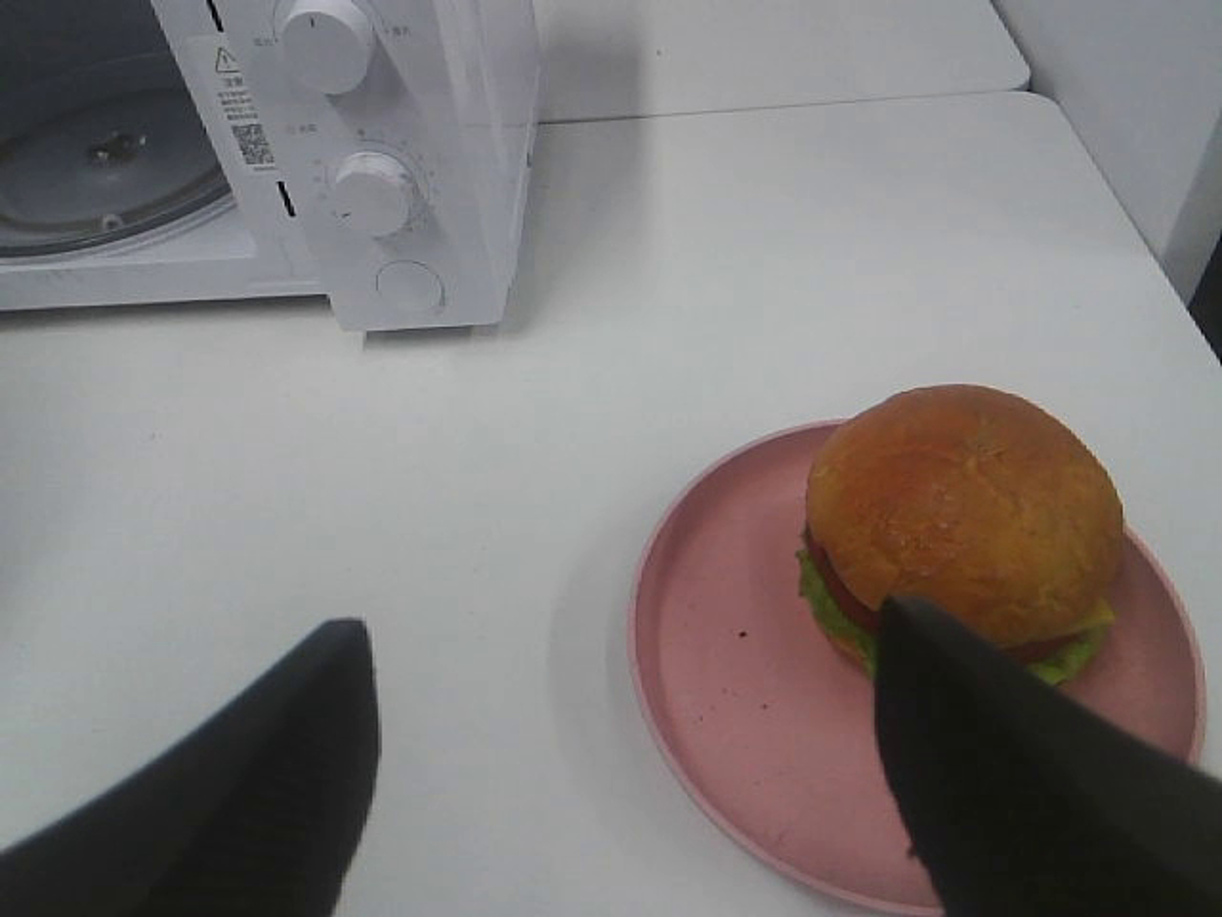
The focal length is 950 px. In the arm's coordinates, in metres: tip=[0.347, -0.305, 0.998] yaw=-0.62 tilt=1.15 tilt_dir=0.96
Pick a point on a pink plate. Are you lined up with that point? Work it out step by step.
Pink plate: at (757, 711)
Spot straight below the gripper: below the image
Error right in the image ≈ 0.060 m
Error up in the image ≈ 0.119 m
Image right, in the arm's axes = (cos(yaw), sin(yaw)) = (cos(-0.62), sin(-0.62)) = (0.814, -0.581)
Image up, in the arm's axes = (-sin(yaw), cos(yaw)) = (0.581, 0.814)
Move = error right × image right + error up × image up = 0.060 × (0.814, -0.581) + 0.119 × (0.581, 0.814) = (0.118, 0.062) m
New position = tip + move = (0.347, -0.305) + (0.118, 0.062) = (0.465, -0.243) m
Length of the move = √(0.118² + 0.062²) = 0.133 m
Lined up (within 0.02 m)? 0.133 ≥ 0.02, so no
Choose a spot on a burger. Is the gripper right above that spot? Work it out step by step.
Burger: at (957, 497)
Spot straight below the gripper: below the image
Error right in the image ≈ 0.118 m
Error up in the image ≈ 0.142 m
Image right, in the arm's axes = (cos(yaw), sin(yaw)) = (cos(-0.62), sin(-0.62)) = (0.814, -0.581)
Image up, in the arm's axes = (-sin(yaw), cos(yaw)) = (0.581, 0.814)
Move = error right × image right + error up × image up = 0.118 × (0.814, -0.581) + 0.142 × (0.581, 0.814) = (0.179, 0.047) m
New position = tip + move = (0.347, -0.305) + (0.179, 0.047) = (0.526, -0.258) m
Length of the move = √(0.179² + 0.047²) = 0.185 m
Lined up (within 0.02 m)? 0.185 ≥ 0.02, so no
